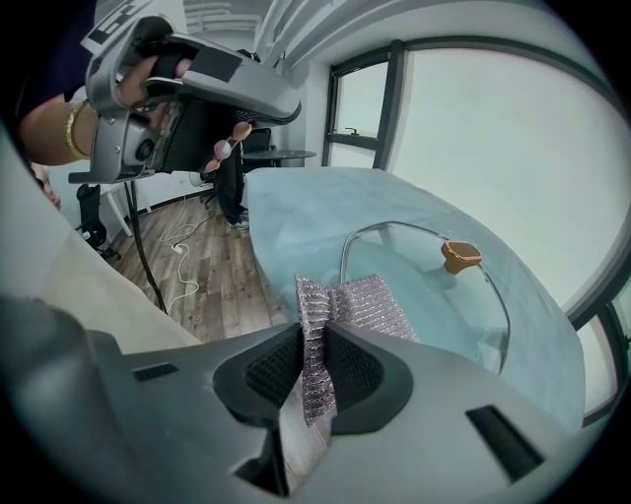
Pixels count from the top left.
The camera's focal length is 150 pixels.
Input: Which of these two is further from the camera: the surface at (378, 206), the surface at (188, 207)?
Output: I think the surface at (188, 207).
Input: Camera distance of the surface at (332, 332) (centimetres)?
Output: Estimated at 8.9 cm.
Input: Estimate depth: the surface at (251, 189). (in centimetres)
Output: Around 43.9 cm.
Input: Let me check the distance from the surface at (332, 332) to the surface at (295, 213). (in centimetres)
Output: That's roughly 26.1 cm.
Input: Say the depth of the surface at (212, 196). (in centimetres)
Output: 209.8 cm.
